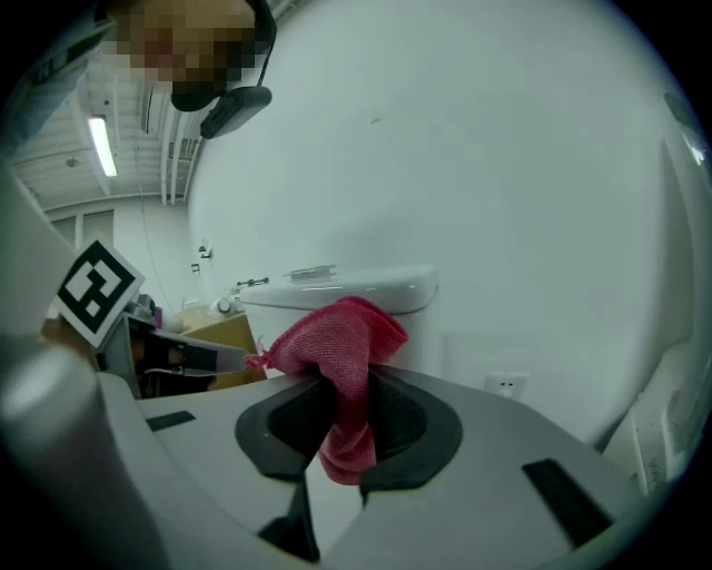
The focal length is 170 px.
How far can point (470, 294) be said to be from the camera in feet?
0.863

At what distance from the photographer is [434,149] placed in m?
0.246

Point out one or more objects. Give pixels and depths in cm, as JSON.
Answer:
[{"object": "pink cloth", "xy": [335, 340], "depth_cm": 9.0}]

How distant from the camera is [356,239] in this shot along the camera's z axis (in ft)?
1.245

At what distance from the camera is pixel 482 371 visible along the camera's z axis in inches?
10.30

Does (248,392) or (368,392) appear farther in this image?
(368,392)

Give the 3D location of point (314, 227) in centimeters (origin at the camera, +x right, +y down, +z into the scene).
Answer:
(-11.6, -15.4, 45.1)

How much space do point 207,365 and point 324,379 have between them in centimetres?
12.7

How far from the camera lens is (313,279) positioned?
0.214 metres

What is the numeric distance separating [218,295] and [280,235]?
1265 mm

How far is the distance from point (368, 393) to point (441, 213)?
0.299m

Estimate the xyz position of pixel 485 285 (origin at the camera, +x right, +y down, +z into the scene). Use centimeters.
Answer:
(22.4, 0.5, 24.6)

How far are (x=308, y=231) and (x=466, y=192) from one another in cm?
39.9

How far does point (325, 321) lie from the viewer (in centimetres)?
9.5

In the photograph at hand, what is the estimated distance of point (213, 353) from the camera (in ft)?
0.384

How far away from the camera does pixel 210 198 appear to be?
109.2 centimetres

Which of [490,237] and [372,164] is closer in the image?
[490,237]

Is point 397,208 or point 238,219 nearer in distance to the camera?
point 397,208
